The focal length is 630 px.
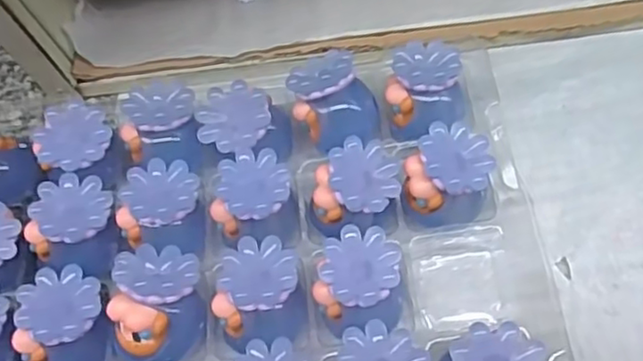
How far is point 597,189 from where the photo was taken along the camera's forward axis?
12.54 inches

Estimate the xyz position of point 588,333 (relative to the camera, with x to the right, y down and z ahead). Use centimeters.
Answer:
(12.3, 7.0, 28.9)

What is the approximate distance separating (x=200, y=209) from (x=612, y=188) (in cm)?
20.8

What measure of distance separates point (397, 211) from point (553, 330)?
9.0 centimetres

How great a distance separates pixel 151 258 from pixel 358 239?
9.5 centimetres

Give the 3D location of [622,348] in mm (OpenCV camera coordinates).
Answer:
(137, 76, 285)

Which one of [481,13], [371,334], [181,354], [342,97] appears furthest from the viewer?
[481,13]

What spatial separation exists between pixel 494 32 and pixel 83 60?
24.0 cm

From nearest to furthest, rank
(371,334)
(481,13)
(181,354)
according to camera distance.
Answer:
(371,334)
(181,354)
(481,13)

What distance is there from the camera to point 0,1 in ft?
1.016

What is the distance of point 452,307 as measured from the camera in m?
0.305

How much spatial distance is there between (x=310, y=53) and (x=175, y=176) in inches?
4.31

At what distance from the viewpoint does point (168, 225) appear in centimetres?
30.6

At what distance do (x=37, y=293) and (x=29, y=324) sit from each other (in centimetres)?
1.5

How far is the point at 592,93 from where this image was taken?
34.1 cm

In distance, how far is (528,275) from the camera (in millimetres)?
304

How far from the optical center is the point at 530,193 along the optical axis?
0.321 meters

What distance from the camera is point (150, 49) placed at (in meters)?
0.377

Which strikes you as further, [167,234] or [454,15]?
[454,15]

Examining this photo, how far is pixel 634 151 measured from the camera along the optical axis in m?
0.324

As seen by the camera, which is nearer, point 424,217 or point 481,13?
point 424,217

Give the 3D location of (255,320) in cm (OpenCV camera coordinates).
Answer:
(-2.9, 6.1, 28.0)

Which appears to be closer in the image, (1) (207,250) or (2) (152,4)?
(1) (207,250)
